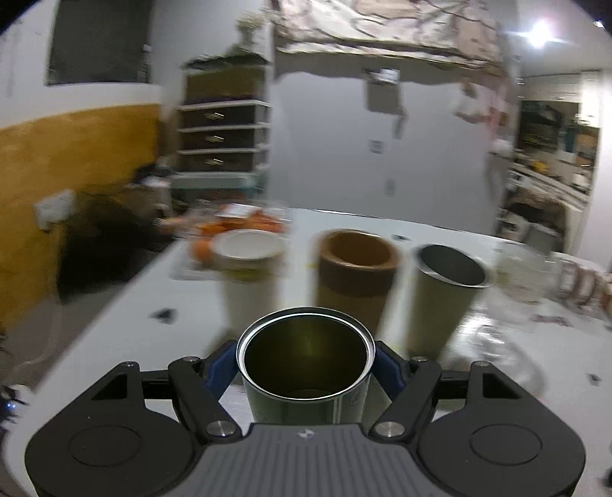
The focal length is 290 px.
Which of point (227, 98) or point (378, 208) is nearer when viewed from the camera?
point (227, 98)

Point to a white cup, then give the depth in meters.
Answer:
(249,275), 0.242 meters

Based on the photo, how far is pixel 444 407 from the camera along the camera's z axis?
0.223 meters

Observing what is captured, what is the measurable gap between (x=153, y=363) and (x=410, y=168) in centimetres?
119.6

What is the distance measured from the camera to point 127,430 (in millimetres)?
52

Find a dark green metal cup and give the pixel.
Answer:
(306, 367)

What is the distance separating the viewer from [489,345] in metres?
0.286

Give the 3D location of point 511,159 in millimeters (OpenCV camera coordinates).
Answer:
(954, -550, 975)

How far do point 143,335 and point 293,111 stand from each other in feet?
3.605

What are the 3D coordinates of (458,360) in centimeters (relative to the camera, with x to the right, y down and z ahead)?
(16.9, 9.1, 27.5)

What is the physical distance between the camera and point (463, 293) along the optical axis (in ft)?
0.714

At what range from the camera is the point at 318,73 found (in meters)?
0.954

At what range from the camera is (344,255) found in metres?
0.245

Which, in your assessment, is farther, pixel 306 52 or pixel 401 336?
pixel 306 52

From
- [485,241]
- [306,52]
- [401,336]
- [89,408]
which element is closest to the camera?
[89,408]

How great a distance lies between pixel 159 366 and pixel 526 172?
3.195m

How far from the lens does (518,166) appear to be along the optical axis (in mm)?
2211

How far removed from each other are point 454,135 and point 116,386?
4.359 ft

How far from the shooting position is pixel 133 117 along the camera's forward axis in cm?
90.5
